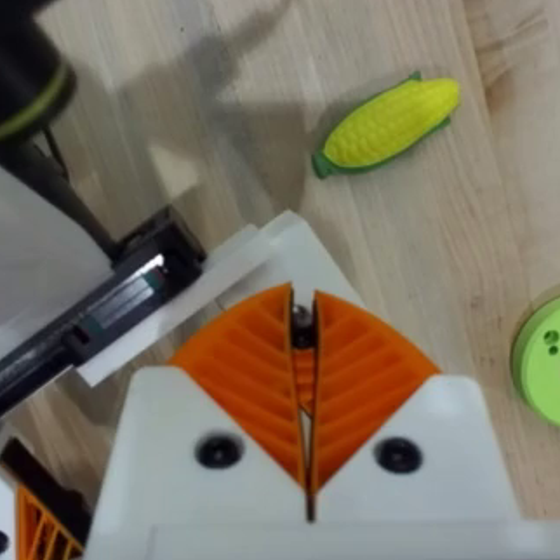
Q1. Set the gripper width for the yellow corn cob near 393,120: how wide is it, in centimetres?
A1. 3.3 centimetres.

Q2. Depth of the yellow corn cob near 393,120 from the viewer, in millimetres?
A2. 348 millimetres.

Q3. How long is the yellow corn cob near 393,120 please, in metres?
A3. 0.091 metres.

